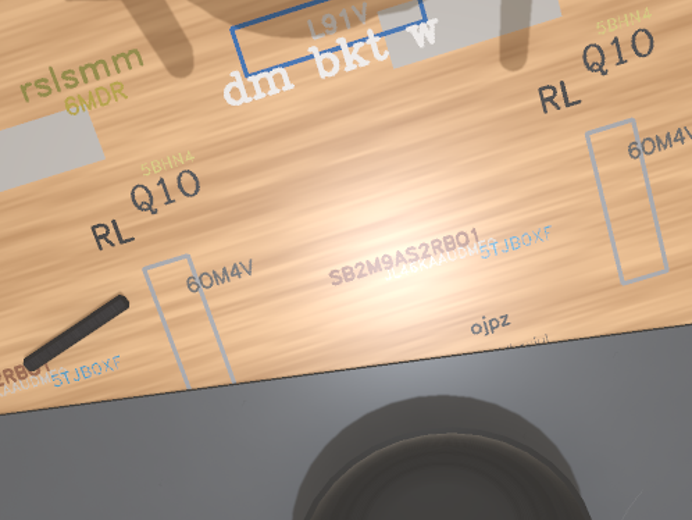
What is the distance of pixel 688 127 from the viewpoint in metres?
0.35

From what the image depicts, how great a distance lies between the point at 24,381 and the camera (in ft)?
1.24

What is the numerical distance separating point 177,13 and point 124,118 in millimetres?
55

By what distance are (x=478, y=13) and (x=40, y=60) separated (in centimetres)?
20.6

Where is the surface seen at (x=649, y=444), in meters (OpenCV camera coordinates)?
(0.159, 0.097, 0.375)

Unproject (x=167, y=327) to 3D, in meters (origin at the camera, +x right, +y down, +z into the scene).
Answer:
(-0.090, 0.034, 0.371)

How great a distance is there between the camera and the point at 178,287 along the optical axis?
14.43 inches

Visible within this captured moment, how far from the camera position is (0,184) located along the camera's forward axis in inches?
14.10

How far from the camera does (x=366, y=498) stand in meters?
0.38

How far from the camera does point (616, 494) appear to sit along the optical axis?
38.1cm

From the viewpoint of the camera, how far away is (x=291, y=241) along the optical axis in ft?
1.18

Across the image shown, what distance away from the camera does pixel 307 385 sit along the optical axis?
1.222ft

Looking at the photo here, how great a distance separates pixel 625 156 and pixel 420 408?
0.532ft

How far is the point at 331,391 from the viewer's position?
373 mm

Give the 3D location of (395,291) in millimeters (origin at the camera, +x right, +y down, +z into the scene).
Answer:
(25, 16, 365)
